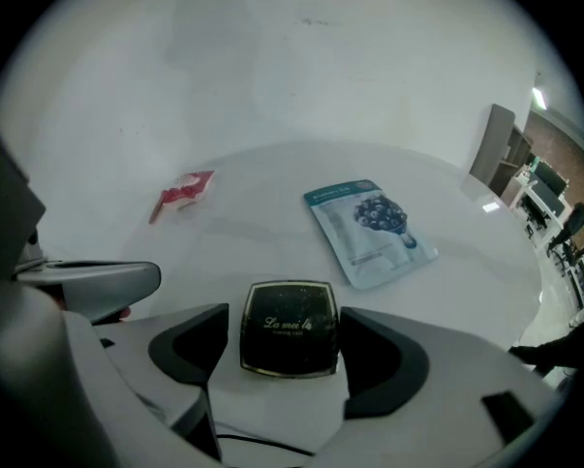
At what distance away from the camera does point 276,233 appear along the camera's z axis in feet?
0.54

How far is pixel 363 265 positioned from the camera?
125mm

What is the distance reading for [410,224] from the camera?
0.485 feet

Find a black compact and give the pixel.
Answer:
(290, 328)

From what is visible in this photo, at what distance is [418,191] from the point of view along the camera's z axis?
0.611 ft

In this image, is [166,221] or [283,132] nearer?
[166,221]

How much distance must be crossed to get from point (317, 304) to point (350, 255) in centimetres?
5.8

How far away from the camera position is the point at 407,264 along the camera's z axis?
0.12 meters

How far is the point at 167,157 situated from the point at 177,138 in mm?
72

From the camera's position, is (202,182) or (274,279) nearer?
(274,279)

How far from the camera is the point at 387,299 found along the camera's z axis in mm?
104

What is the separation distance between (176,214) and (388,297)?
0.33 m

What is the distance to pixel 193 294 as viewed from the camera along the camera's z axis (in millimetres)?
126

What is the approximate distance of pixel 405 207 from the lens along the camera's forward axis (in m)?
0.17

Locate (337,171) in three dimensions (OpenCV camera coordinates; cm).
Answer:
(8.0, -11.0, 23.9)

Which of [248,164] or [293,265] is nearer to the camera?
[293,265]

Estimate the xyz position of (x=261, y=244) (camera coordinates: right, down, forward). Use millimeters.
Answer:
(-33, 12, 157)

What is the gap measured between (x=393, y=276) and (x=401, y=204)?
0.363 ft
